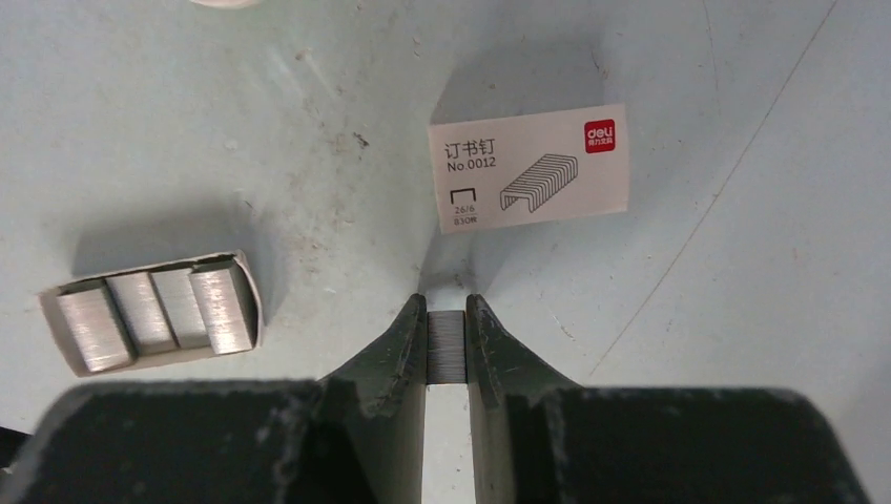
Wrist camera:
Tell me if the printed sleeve would slide into a 47 mm opening without touching the sides. True or false?
True
The tray, length end to end?
Approximately 60 mm
Which is closer to the camera if you compare the desk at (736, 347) and the printed sleeve?
The printed sleeve
Measure longest side of the printed sleeve.
Approximately 54 mm
Is the width of the tray above 20 mm? True or false?
True
Distance, the desk to the printed sleeve at (531, 168)?
Approximately 114 mm
